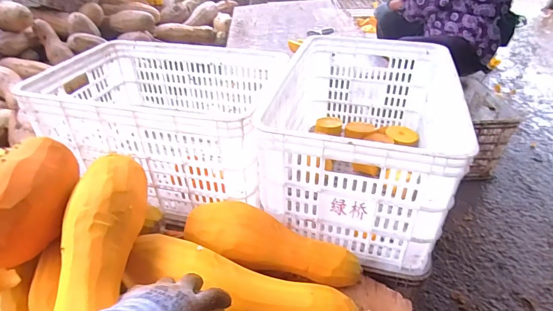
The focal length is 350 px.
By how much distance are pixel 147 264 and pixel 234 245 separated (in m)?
0.15

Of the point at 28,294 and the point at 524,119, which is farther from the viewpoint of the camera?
the point at 524,119

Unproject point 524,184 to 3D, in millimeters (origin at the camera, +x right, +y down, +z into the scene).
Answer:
(914, 107, 1297)

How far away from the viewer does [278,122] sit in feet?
2.41

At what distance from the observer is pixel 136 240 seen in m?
0.59

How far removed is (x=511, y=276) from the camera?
38.75 inches

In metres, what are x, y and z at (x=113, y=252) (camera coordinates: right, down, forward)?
(-0.240, 0.143, 0.517)

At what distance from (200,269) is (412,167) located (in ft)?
1.20

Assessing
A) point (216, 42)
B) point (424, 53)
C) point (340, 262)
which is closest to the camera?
point (340, 262)

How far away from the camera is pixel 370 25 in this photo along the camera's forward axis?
2061mm

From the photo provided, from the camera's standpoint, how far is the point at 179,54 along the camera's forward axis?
3.102 ft

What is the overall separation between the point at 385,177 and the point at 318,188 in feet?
0.39

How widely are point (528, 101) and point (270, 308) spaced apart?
75.30 inches

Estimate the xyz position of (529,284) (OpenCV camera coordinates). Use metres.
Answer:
(0.694, 0.352, 0.961)

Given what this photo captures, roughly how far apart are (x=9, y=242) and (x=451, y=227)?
44.33 inches

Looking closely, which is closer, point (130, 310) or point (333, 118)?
point (130, 310)

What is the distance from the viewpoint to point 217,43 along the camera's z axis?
216.1 cm

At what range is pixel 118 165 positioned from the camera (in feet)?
2.09

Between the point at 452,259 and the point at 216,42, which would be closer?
the point at 452,259

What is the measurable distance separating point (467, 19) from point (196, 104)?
1.17 meters

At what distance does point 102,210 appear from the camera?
547 mm

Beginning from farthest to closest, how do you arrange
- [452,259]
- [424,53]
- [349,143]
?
[452,259] → [424,53] → [349,143]

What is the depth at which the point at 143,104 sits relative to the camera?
3.452 feet
